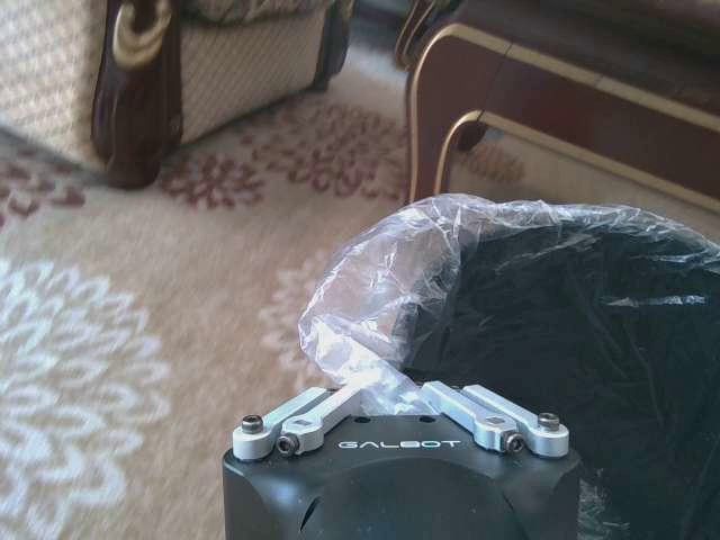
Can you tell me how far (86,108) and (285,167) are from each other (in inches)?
16.95

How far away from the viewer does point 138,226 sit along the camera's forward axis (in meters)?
0.744

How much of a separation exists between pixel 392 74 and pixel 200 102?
1126 mm

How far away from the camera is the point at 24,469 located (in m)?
0.436

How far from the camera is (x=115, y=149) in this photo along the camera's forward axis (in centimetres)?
71.7

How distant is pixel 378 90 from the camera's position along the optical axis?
1609 millimetres

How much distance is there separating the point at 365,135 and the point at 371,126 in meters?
0.084

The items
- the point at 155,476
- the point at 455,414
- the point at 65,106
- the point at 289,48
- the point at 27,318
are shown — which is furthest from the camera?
the point at 289,48

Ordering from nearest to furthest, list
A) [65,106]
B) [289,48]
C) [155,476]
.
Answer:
[155,476]
[65,106]
[289,48]

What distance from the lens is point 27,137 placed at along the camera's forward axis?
2.415ft

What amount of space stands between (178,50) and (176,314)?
46.5 centimetres

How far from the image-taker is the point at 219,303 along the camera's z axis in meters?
0.662

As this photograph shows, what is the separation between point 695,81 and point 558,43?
0.538ft

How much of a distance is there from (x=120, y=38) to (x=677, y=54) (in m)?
0.731

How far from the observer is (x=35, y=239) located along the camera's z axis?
0.665 meters

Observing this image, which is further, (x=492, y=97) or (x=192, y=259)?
(x=192, y=259)

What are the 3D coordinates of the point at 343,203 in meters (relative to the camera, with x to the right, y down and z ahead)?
(-0.038, -0.160, 0.966)

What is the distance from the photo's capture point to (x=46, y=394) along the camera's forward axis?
19.49 inches

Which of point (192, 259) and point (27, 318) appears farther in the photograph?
point (192, 259)

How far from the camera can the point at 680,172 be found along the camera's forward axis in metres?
0.583

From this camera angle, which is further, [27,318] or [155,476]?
[27,318]

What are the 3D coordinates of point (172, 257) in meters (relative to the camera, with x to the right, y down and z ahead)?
(-0.302, -0.031, 0.709)

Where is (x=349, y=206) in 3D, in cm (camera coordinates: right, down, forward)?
(-2.6, -15.1, 95.9)
